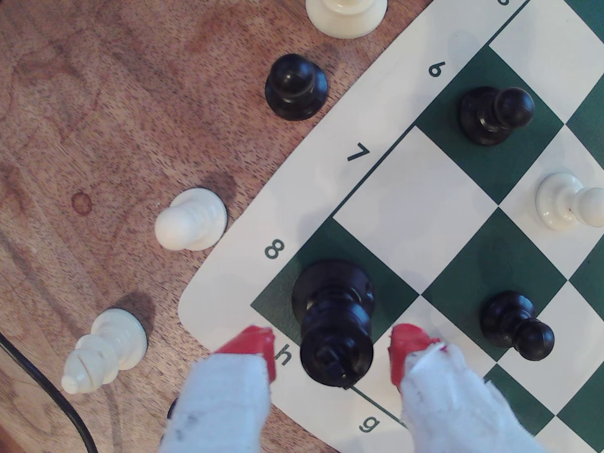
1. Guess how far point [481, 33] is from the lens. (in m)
0.142 m
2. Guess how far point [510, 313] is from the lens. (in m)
0.143 m
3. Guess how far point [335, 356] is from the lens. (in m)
0.108 m
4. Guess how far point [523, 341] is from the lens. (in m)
0.127 m
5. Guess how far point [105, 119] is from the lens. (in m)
0.150 m
